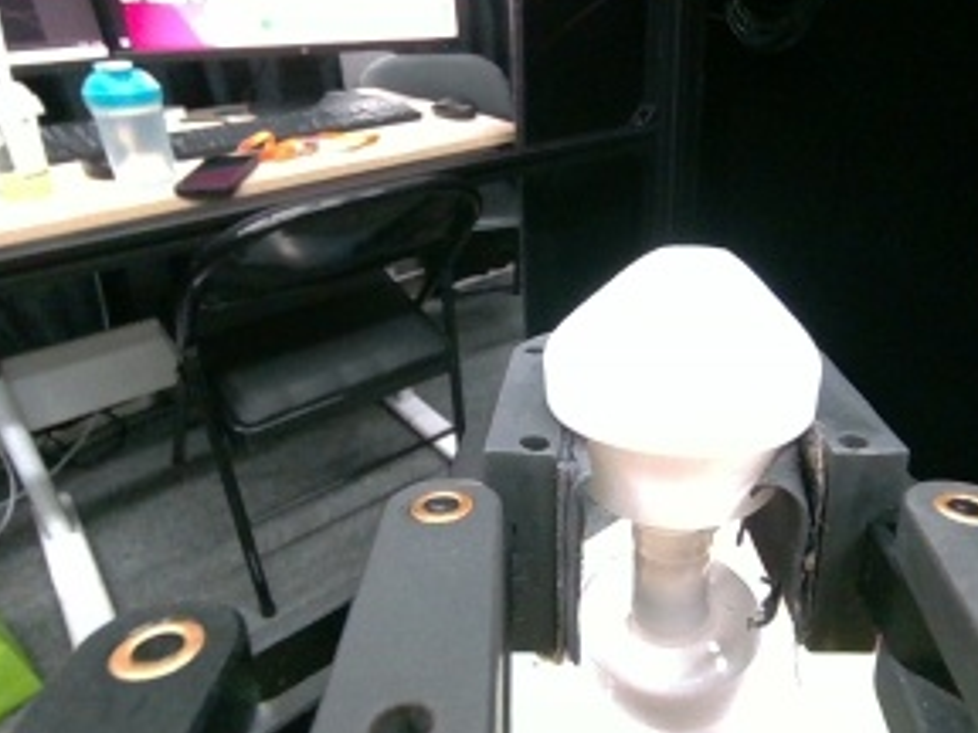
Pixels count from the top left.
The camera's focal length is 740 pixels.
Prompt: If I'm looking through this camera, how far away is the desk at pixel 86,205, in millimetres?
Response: 952 millimetres

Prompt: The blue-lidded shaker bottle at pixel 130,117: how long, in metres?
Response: 0.153 metres

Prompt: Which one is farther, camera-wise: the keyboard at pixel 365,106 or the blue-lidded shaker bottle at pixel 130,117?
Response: the keyboard

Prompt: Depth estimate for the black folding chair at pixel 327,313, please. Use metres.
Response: 1.304 metres

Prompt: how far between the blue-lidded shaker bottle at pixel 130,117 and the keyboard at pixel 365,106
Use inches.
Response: 20.3 inches

